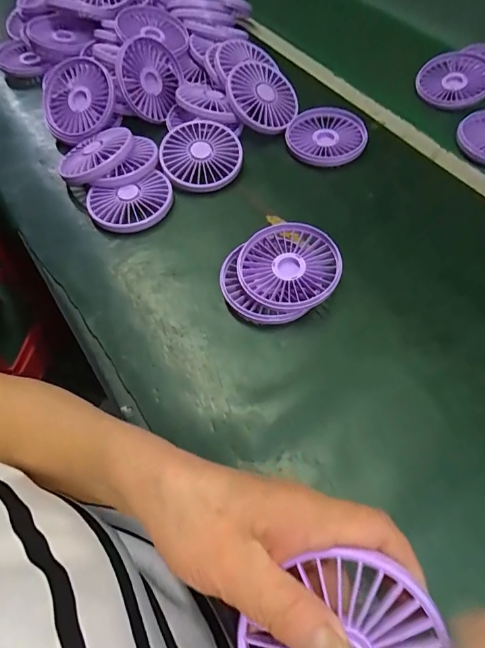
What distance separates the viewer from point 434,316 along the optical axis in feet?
1.201

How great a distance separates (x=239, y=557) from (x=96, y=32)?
624mm

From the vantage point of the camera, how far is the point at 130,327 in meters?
0.373

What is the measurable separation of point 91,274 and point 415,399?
310mm

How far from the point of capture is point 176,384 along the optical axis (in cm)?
34.1

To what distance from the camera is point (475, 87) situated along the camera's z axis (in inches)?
20.13

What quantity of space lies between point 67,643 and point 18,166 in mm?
473

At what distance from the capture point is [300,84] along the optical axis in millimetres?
653

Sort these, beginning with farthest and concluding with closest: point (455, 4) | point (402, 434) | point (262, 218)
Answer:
point (455, 4) > point (262, 218) > point (402, 434)

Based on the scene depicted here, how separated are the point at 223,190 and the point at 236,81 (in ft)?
0.454

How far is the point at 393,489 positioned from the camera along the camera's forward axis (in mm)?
305

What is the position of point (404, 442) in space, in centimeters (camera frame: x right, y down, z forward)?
(12.3, 9.0, 31.9)

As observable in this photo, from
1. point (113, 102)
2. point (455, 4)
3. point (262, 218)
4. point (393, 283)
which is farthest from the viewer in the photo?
point (455, 4)

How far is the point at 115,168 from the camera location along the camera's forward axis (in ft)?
1.450

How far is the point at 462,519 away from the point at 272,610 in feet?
0.618

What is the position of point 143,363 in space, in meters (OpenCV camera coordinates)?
(-0.083, 0.033, 0.355)

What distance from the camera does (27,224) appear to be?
43.9 cm

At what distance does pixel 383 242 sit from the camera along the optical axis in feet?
1.334

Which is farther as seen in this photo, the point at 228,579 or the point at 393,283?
the point at 393,283

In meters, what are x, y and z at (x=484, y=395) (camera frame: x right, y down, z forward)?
(0.188, 0.055, 0.328)

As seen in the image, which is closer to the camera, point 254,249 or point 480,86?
point 254,249

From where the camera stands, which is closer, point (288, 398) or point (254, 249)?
point (288, 398)

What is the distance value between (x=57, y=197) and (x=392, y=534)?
44.9cm
